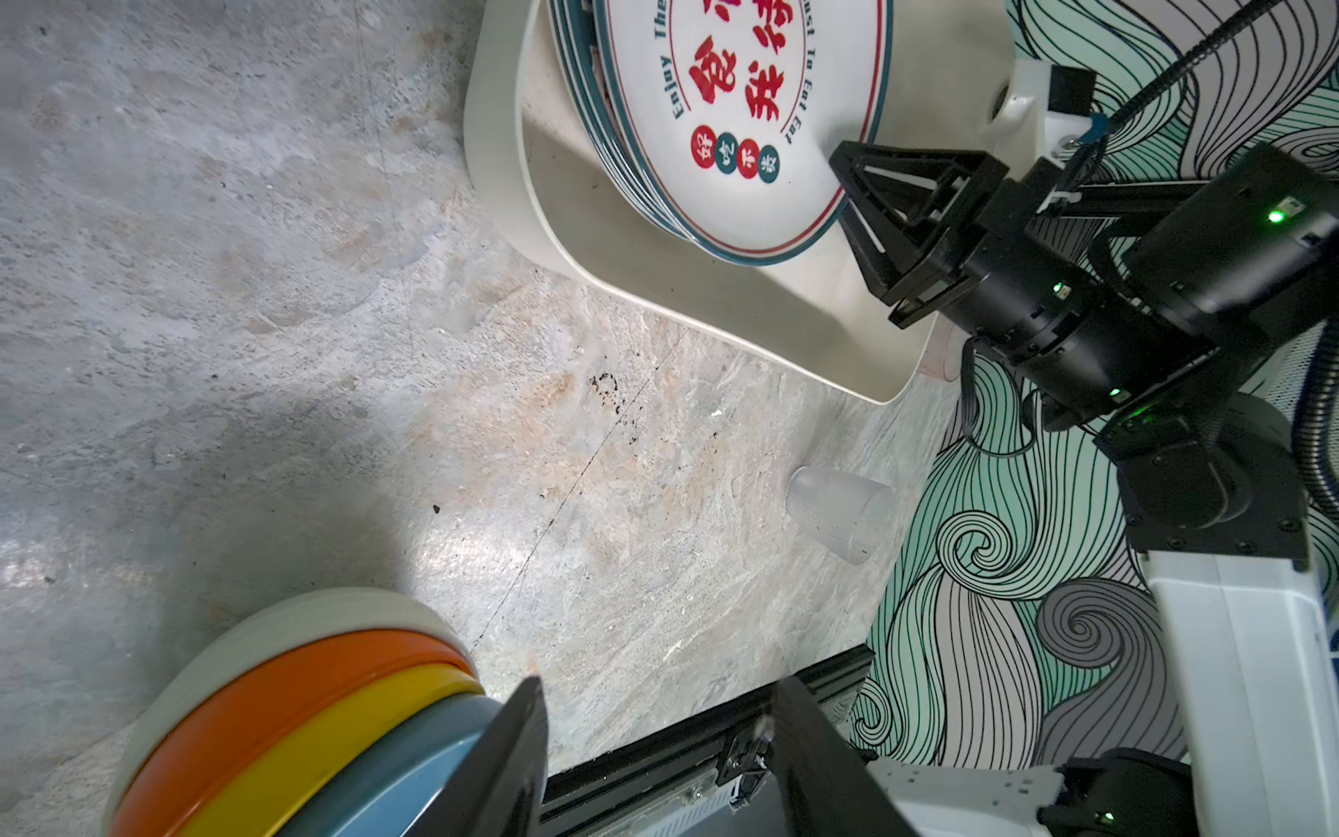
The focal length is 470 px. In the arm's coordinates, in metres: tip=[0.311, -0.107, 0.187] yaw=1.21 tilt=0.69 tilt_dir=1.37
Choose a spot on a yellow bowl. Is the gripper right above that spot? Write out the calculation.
Yellow bowl: pixel (262, 797)
Going straight down, the gripper lands at: (415, 433)
Error right in the image ≈ -0.072 m
Error up in the image ≈ -0.048 m
Image right, in the arm's axes = (cos(yaw), sin(yaw)) = (cos(1.21), sin(1.21)) = (0.353, 0.936)
Image up, in the arm's axes = (-sin(yaw), cos(yaw)) = (-0.936, 0.353)
Move = error right * image right + error up * image up = -0.072 * (0.353, 0.936) + (-0.048) * (-0.936, 0.353) = (0.020, -0.084) m
Goal = tip + move = (0.311, -0.107) + (0.020, -0.084) = (0.331, -0.191) m
Distance to move = sqrt(0.020^2 + (-0.084)^2) = 0.086 m
Lined up (within 0.02 m)? 0.086 >= 0.02, so no
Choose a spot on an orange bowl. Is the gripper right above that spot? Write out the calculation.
Orange bowl: pixel (309, 678)
Going straight down, the gripper lands at: (415, 433)
Error right in the image ≈ -0.057 m
Error up in the image ≈ -0.041 m
Image right, in the arm's axes = (cos(yaw), sin(yaw)) = (cos(1.21), sin(1.21)) = (0.353, 0.936)
Image up, in the arm's axes = (-sin(yaw), cos(yaw)) = (-0.936, 0.353)
Move = error right * image right + error up * image up = -0.057 * (0.353, 0.936) + (-0.041) * (-0.936, 0.353) = (0.018, -0.068) m
Goal = tip + move = (0.311, -0.107) + (0.018, -0.068) = (0.329, -0.175) m
Distance to move = sqrt(0.018^2 + (-0.068)^2) = 0.070 m
Lined up (within 0.02 m)? 0.070 >= 0.02, so no
